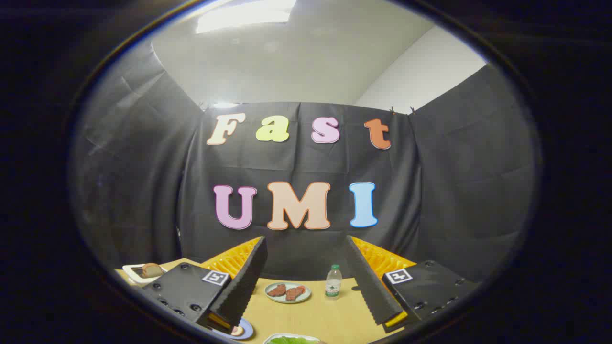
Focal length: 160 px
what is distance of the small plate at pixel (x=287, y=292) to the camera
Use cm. 50.8 cm
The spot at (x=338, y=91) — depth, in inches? 85.2 in
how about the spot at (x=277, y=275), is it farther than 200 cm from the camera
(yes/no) No
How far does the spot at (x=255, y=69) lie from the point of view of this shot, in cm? 157.0 cm
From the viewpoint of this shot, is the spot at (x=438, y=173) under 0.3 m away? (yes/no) No
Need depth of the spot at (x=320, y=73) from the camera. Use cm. 177.0 cm
